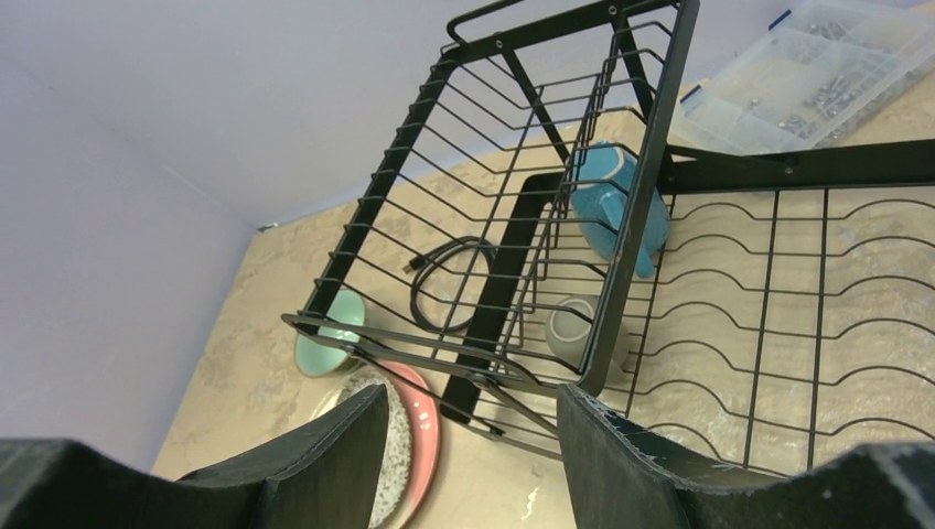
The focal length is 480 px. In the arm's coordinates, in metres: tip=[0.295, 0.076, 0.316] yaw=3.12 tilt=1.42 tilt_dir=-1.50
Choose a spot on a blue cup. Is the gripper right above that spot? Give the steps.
Blue cup: pixel (609, 165)
Where the gripper would land: (678, 525)
Gap right in the picture ≈ 0.036 m, ignoring height (the point only appears left of the landing spot because of the viewpoint)
Gap up in the picture ≈ 0.253 m
Picture right, in the arm's axes = (cos(yaw), sin(yaw)) = (cos(3.12), sin(3.12)) = (-1.000, 0.022)
Picture up, in the arm's axes = (-sin(yaw), cos(yaw)) = (-0.022, -1.000)
Move = gap right × picture right + gap up × picture up = 0.036 × (-1.000, 0.022) + 0.253 × (-0.022, -1.000) = (-0.042, -0.252) m
New position = tip + move = (0.295, 0.076) + (-0.042, -0.252) = (0.253, -0.176) m
Length of the move = √((-0.042)² + (-0.252)²) = 0.255 m
Lined up (within 0.02 m)? 0.255 ≥ 0.02, so no
